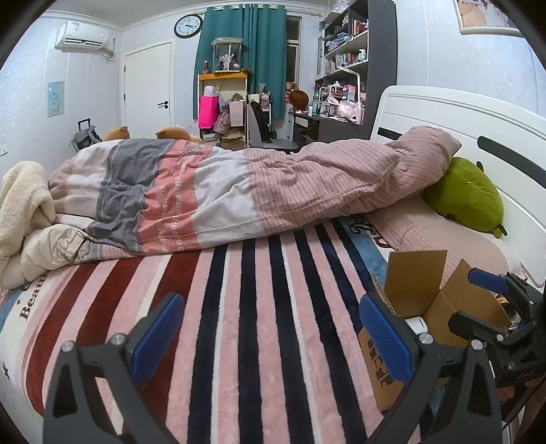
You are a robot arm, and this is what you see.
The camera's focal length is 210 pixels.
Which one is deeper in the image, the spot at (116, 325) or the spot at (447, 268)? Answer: spot at (447, 268)
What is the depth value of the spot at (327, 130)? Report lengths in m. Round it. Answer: 1.35
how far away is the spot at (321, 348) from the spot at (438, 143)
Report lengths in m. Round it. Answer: 0.66
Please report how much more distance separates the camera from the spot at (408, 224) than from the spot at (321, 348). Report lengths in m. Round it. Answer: 0.23
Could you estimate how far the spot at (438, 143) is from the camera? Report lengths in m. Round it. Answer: 0.48
